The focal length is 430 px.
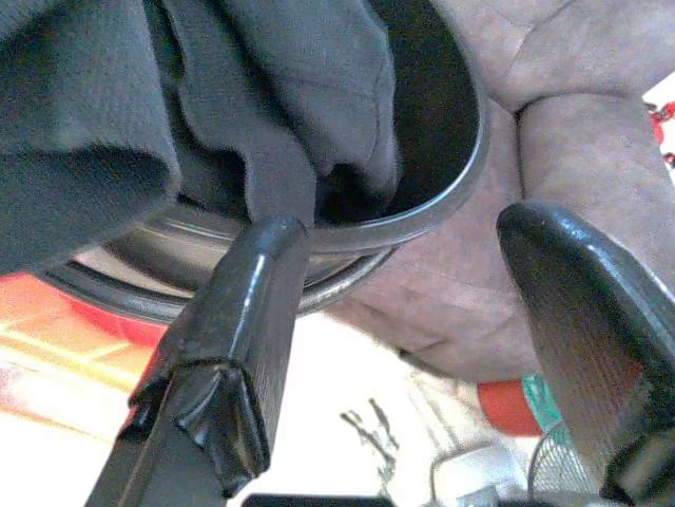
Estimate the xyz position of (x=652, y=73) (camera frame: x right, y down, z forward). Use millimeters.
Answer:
(610, -335, 841)

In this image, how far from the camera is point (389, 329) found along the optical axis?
82.7cm

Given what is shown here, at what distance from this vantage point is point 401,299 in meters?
0.678

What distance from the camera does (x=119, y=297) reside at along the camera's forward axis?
0.192 meters

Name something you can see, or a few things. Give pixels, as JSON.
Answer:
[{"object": "cloth", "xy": [264, 95]}]

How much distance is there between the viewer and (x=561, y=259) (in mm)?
76

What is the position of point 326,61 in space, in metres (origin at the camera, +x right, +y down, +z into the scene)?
(-0.005, -0.072, 0.170)

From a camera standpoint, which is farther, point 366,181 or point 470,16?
point 470,16

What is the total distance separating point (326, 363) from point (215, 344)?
2.835 feet

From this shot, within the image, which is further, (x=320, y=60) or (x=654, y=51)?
(x=654, y=51)

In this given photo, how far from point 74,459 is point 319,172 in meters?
0.683

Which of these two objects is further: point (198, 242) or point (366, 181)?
point (366, 181)

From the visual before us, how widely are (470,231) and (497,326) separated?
0.178 meters

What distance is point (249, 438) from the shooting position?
0.213 feet

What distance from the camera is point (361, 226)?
0.553ft

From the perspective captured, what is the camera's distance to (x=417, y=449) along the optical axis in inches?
35.45

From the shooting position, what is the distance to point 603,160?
0.730 meters
